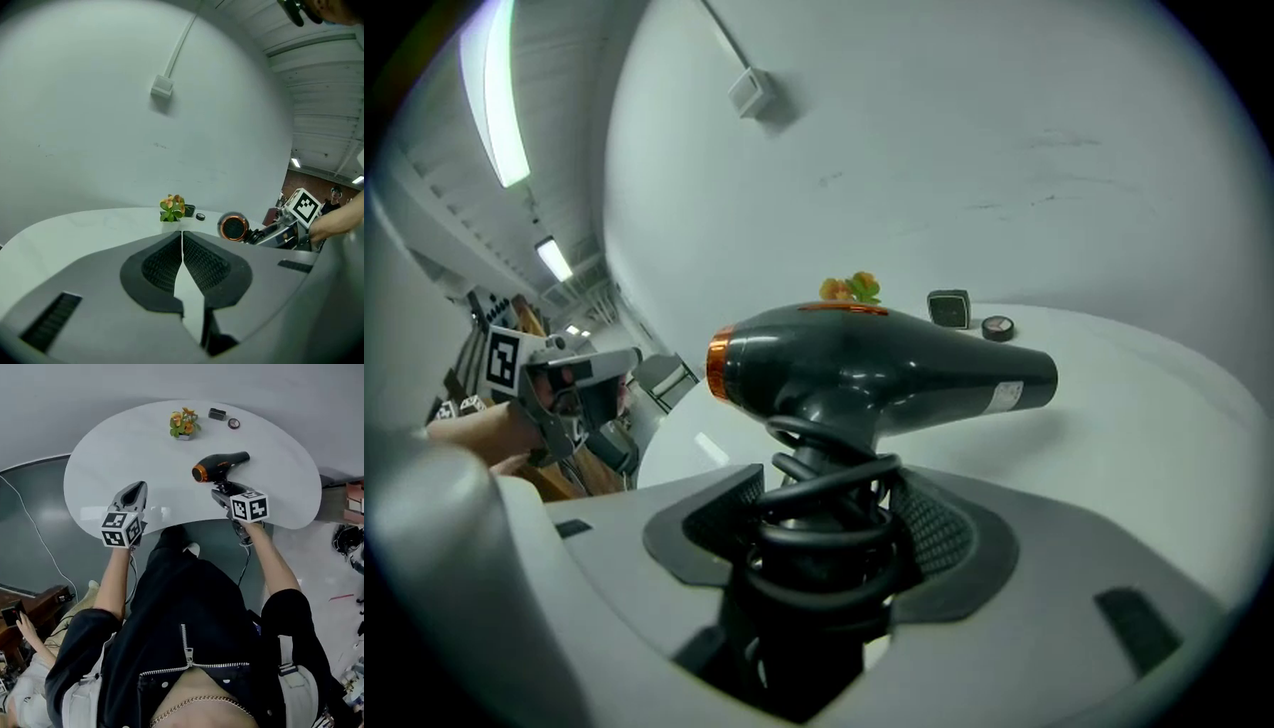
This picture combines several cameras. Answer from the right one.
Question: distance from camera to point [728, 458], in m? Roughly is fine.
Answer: I'd say 0.27 metres.

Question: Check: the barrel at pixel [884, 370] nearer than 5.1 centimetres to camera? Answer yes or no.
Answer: no

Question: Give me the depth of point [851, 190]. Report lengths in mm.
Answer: The camera is 339 millimetres from point [851, 190].

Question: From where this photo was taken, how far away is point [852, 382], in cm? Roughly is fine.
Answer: Roughly 10 centimetres from the viewpoint.

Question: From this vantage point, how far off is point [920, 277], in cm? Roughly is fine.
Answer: Approximately 39 centimetres.

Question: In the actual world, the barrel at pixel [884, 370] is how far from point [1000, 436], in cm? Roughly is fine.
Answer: Approximately 16 centimetres.

